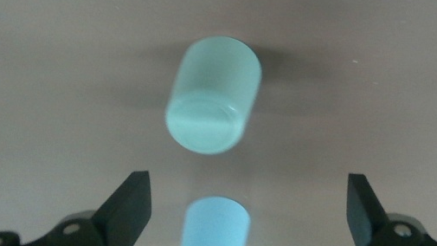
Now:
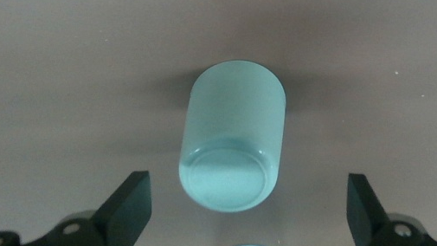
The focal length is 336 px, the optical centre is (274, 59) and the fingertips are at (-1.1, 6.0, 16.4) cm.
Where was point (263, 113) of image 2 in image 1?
[239, 80]
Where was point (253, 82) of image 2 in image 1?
[235, 56]
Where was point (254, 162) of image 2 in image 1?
[226, 115]
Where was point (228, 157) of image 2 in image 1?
[206, 110]
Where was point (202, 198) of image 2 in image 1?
[182, 139]
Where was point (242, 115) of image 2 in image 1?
[222, 80]
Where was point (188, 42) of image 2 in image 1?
[185, 16]
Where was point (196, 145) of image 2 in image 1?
[182, 97]
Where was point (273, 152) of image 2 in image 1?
[243, 110]
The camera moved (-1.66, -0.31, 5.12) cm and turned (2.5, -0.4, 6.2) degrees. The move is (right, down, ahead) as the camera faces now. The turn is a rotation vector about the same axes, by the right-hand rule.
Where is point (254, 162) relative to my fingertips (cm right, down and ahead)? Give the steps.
In image 1: (226, 115)
Lens distortion: small
With the camera's turn undone = (226, 115) rotated by (-2.5, 0.4, -6.2) degrees = (235, 135)
Disparity in y = 135 - 162 = -27 px
Pixels from centre = 135 - 59 = 76 px
Depth = (focal length × move down - pixels from centre × move ahead) / disparity = (336 × (-0.31) - 76 × 5.12) / (-27) = (-104.16 - 389.12) / (-27) = -493.28 / (-27) = 18.3 cm
Right of the camera = (x - centre x) × depth / focal length = (254 - 274) × 18.3 / 336 = -1.1 cm
Down from the camera = (y - centre y) × depth / focal length = (162 - 59) × 18.3 / 336 = 5.6 cm
Offset = (right, down, depth) - fingertips = (-1.1, 5.6, 18.3) - (-1.1, 6.0, 16.4) = (0.0, -0.4, 1.9) cm
If I closed now, would that point be between the fingertips? no
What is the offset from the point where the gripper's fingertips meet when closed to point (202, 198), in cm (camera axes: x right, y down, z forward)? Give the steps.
In image 1: (182, 139)
Lens distortion: small
With the camera's turn undone = (182, 139) rotated by (-2.5, 0.4, -6.2) degrees = (193, 164)
Disparity in y = 164 - 198 = -34 px
Pixels from centre = 164 - 59 = 105 px
Depth = (focal length × move down - pixels from centre × move ahead) / disparity = (336 × (-0.31) - 105 × 5.12) / (-34) = (-104.16 - 537.6) / (-34) = -641.76 / (-34) = 18.9 cm
Right of the camera = (x - centre x) × depth / focal length = (202 - 274) × 18.9 / 336 = -4.0 cm
Down from the camera = (y - centre y) × depth / focal length = (198 - 59) × 18.9 / 336 = 7.8 cm
Offset = (right, down, depth) - fingertips = (-4.0, 7.8, 18.9) - (-1.1, 6.0, 16.4) = (-2.9, 1.8, 2.5) cm
If I closed now, would that point be between the fingertips? no
